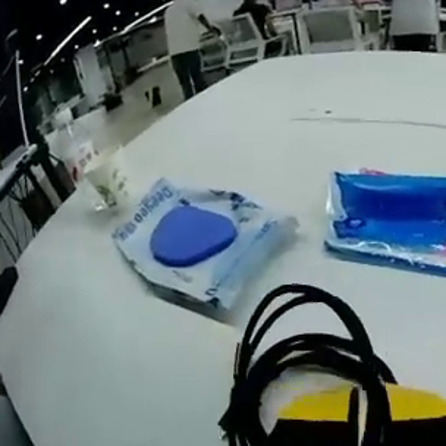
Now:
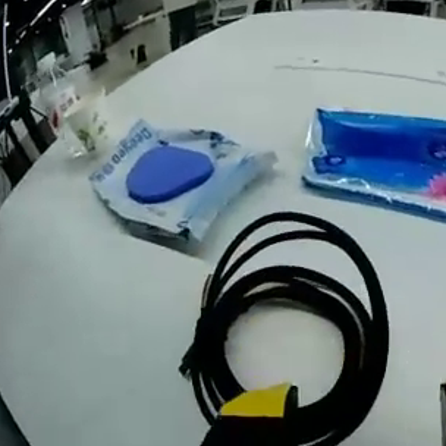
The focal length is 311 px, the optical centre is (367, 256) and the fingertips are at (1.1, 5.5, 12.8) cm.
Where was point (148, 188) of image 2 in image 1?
[173, 251]
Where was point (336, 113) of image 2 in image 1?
[353, 176]
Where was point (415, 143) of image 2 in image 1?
[432, 201]
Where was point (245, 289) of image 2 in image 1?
[277, 358]
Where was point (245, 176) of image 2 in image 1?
[269, 243]
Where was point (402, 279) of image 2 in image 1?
[426, 341]
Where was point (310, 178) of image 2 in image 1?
[332, 242]
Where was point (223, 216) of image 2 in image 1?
[249, 283]
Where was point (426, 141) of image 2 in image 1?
[442, 199]
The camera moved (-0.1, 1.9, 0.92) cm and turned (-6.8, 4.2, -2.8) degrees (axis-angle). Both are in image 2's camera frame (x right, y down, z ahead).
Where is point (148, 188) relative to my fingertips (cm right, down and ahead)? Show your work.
Same point in image 1: (173, 251)
Lens distortion: too large to triangulate
Depth ≈ 22.5 cm
Right of the camera ≈ -19.7 cm
Down from the camera ≈ -6.2 cm
Offset = (right, down, depth) - fingertips = (-19.7, -6.2, 22.5) - (1.1, 5.5, 12.8) = (-20.8, -11.7, 9.7) cm
Between the fingers? no
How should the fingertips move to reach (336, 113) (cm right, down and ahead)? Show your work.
Same point in image 1: (353, 176)
Lens distortion: too large to triangulate
Depth ≈ 23.8 cm
Right of the camera ≈ -2.6 cm
Down from the camera ≈ -11.9 cm
Offset = (right, down, depth) - fingertips = (-2.6, -11.9, 23.8) - (1.1, 5.5, 12.8) = (-3.7, -17.4, 11.0) cm
Between the fingers? no
